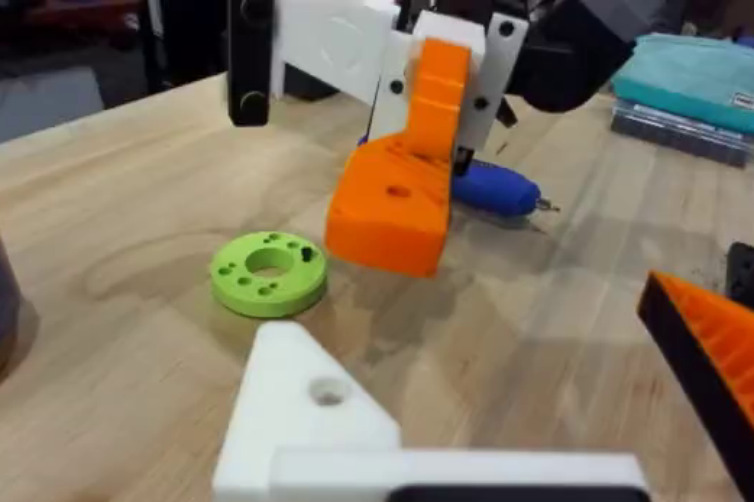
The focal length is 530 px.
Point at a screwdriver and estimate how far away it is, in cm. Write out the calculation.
Position in the image: (497, 188)
Edge pixels: (499, 216), (514, 171)
Apparent size = √((514 − 499)² + (216 − 171)²) = 47 px
Actual size ≈ 4.7 cm
Distance from the camera = focal length × actual size / apparent size = 530 × 4.7 / 47 = 53.0 cm
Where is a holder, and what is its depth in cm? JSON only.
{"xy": [319, 413], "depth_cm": 12.7}
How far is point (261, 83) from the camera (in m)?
0.359
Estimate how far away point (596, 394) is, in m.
0.370
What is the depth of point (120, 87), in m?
1.695
